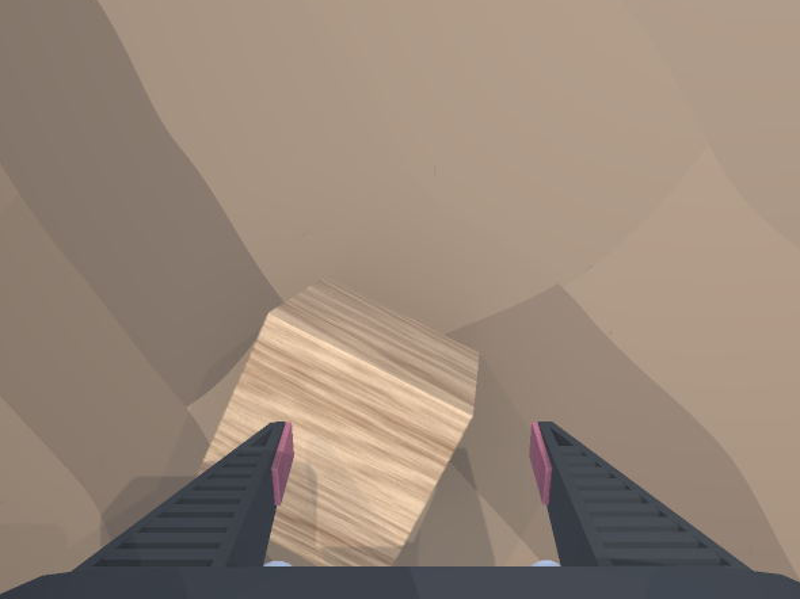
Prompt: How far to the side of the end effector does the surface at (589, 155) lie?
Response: 5.1 cm right

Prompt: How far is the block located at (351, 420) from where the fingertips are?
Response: 1.6 cm

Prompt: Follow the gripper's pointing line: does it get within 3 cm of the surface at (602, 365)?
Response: no

